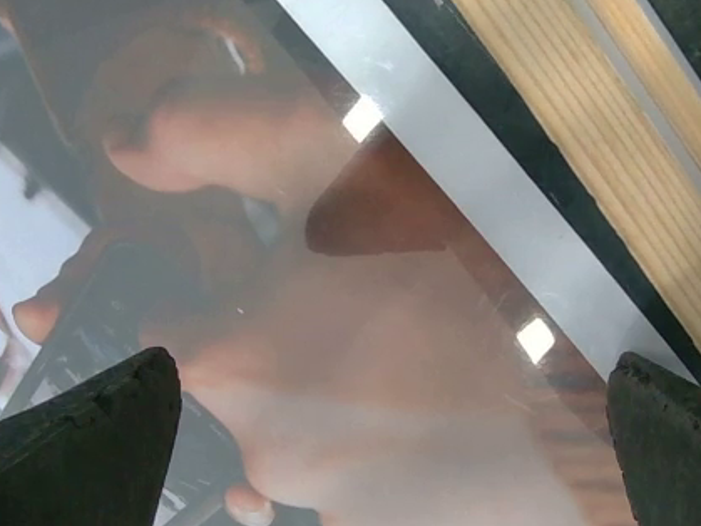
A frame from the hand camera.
Of point (x=509, y=97) and point (x=148, y=41), the one in front from the camera's view is point (x=509, y=97).
Between point (x=25, y=216) and point (x=536, y=397), the greater distance from the camera belongs to point (x=25, y=216).
Seen from the camera, point (x=328, y=103) lies at a depth of 14.8 cm.
The straight-line distance between point (x=651, y=521) and point (x=25, y=216) is 16.9 cm.
